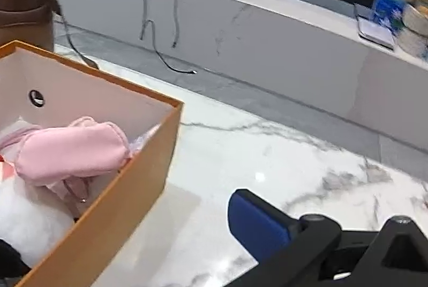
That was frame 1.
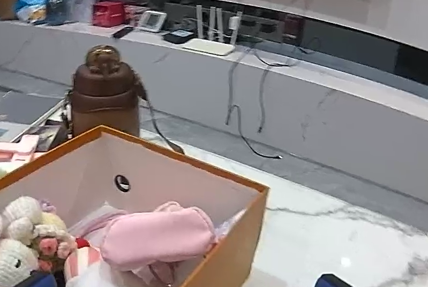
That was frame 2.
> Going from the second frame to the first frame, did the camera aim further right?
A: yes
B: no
A: yes
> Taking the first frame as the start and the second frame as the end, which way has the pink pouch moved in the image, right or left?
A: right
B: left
A: right
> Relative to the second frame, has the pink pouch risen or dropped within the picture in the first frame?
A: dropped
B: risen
B: risen
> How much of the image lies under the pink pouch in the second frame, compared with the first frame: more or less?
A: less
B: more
A: less
